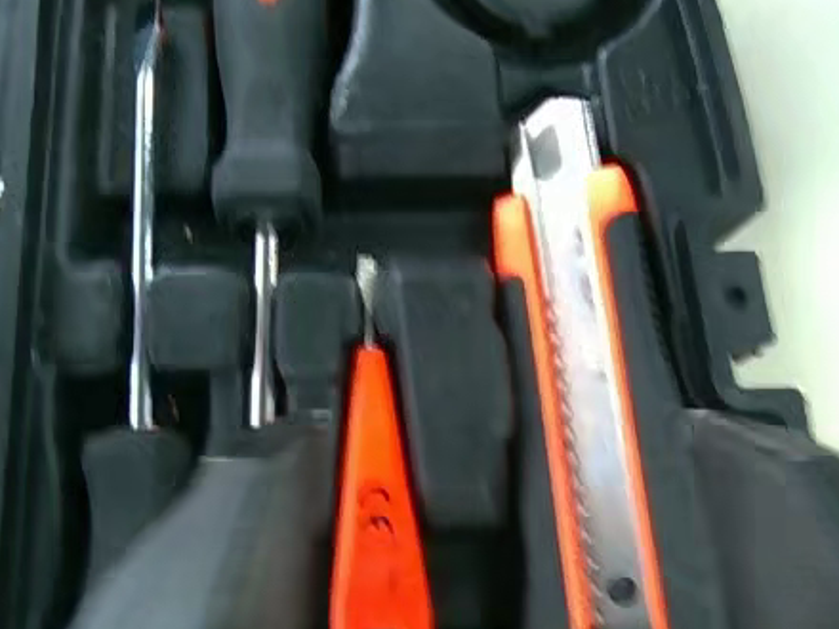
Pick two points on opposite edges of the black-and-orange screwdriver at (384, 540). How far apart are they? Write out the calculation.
True span ≈ 1.4 cm
Endpoints: (336, 542), (420, 539)
Span in the image = √((420 - 336)² + (542 - 539)²) = 84 px
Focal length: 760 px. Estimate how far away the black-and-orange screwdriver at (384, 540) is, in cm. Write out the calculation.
Depth = focal length · true span / span in the image = 760 · 1.4 / 84 = 12.7 cm
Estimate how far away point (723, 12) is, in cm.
19.5
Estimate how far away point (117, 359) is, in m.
0.14
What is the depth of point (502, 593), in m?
0.14
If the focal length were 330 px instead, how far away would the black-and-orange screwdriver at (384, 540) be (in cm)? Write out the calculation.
Depth = focal length · true span / span in the image = 330 · 1.4 / 84 = 5.5 cm
